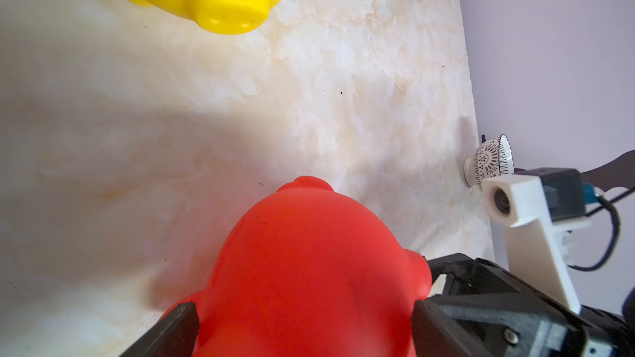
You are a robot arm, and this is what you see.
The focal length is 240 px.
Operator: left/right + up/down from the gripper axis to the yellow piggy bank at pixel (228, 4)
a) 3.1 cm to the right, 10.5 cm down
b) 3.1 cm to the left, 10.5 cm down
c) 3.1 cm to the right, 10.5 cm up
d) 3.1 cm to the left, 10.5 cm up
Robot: d
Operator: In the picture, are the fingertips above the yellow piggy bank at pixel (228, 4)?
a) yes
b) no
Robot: b
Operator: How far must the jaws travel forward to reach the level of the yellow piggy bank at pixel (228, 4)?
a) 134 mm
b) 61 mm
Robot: b
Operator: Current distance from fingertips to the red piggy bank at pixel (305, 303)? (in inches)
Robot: 0.7 in
